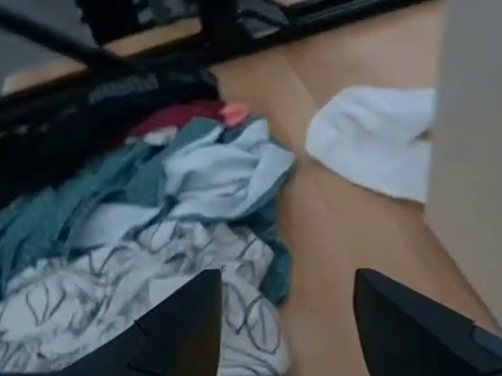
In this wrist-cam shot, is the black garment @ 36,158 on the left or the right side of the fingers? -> Left
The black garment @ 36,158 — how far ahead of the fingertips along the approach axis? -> 28.9 centimeters
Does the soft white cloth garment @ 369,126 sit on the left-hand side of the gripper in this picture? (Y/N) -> N
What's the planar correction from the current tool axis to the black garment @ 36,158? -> Left 20.2 centimeters; down 3.3 centimeters
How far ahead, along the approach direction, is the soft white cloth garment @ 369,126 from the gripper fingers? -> 31.5 centimeters
